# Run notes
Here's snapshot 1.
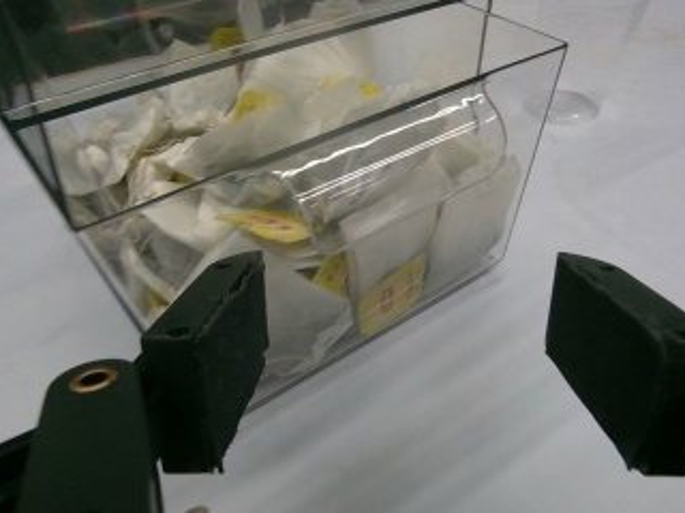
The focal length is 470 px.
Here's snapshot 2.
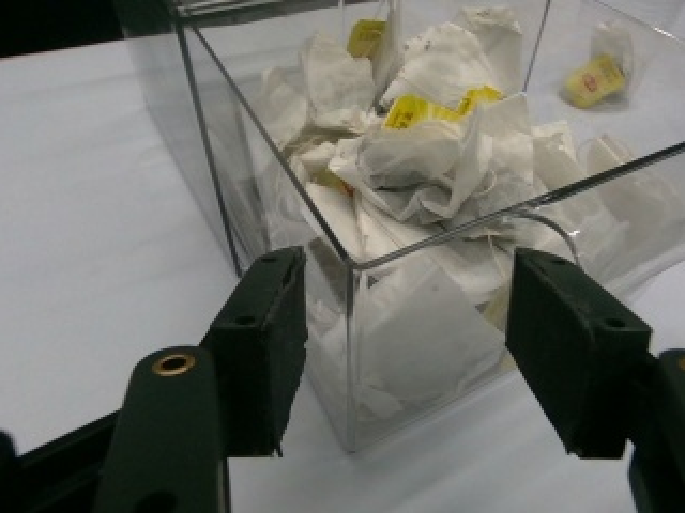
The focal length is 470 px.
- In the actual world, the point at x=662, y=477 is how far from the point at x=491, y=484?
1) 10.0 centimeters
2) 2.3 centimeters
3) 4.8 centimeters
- 1
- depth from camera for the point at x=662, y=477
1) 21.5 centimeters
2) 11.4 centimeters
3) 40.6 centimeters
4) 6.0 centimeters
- 4
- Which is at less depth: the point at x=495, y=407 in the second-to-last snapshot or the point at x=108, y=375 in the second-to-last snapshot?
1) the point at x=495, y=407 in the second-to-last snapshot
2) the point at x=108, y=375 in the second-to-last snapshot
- 2
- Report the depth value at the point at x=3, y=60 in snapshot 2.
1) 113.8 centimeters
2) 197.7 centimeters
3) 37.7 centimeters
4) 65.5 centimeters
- 3
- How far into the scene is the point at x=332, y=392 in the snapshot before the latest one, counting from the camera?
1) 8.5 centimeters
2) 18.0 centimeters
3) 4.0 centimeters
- 2
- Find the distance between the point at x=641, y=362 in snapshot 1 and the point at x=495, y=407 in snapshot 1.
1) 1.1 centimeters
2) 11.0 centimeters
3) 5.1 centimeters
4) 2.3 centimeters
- 2
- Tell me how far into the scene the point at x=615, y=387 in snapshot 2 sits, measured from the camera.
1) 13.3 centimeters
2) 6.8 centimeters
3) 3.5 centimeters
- 2
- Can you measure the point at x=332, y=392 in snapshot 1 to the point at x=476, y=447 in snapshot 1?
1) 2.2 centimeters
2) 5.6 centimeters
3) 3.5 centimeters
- 2
